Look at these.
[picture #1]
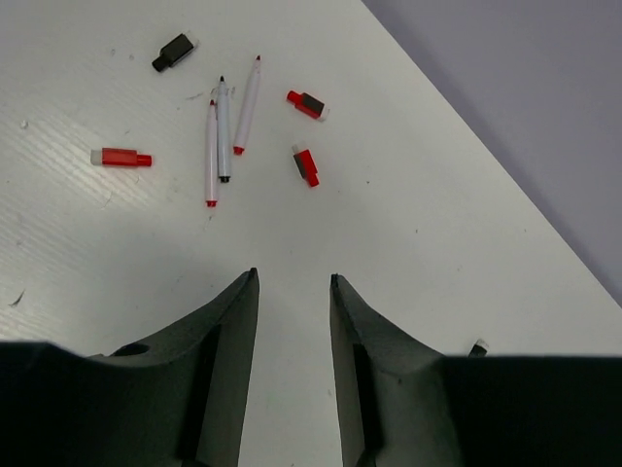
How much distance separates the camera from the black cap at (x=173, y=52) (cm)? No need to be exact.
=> 29 centimeters
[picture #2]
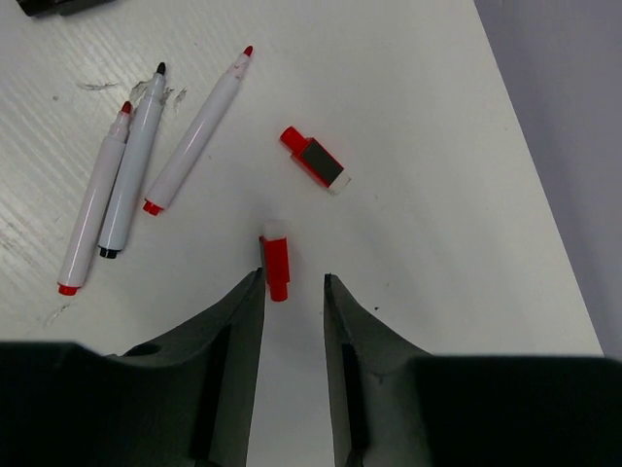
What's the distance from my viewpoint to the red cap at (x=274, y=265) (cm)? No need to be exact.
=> 19 centimeters
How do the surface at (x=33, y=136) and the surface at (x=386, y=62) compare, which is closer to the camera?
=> The surface at (x=33, y=136)
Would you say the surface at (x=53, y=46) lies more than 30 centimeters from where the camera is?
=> No
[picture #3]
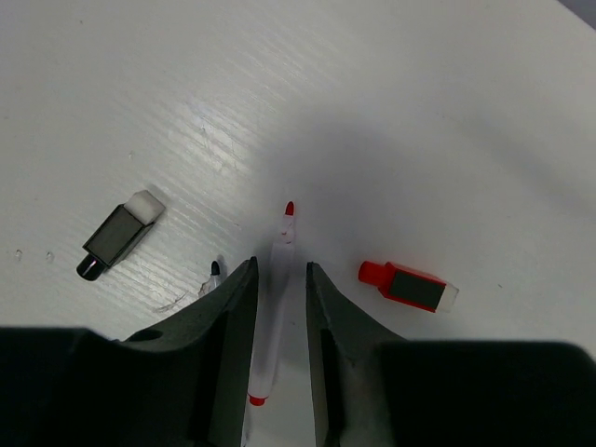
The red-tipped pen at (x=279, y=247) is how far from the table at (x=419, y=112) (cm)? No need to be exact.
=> 8 centimeters
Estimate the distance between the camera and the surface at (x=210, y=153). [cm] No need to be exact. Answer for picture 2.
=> 18 centimeters
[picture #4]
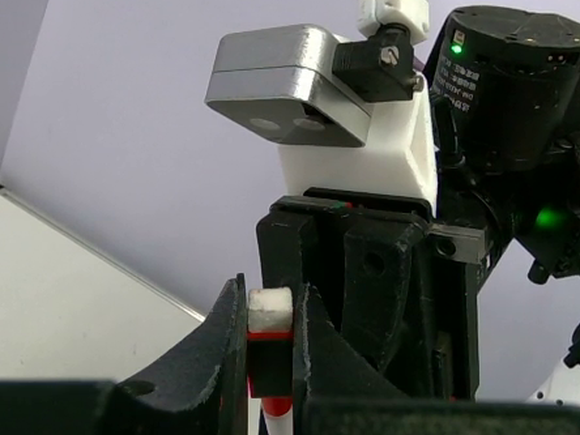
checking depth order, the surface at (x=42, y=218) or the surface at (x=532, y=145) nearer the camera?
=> The surface at (x=532, y=145)
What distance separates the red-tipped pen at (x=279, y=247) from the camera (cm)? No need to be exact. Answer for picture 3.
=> 15 centimeters
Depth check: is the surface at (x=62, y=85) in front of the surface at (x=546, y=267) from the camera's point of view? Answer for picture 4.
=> No
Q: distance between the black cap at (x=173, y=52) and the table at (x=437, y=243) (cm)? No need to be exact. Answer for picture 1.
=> 33 centimeters
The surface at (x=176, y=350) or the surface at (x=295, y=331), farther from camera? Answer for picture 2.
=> The surface at (x=295, y=331)
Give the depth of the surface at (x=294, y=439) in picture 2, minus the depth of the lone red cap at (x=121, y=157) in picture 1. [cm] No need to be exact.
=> -5 centimeters
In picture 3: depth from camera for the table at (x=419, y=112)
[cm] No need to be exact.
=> 15 centimeters
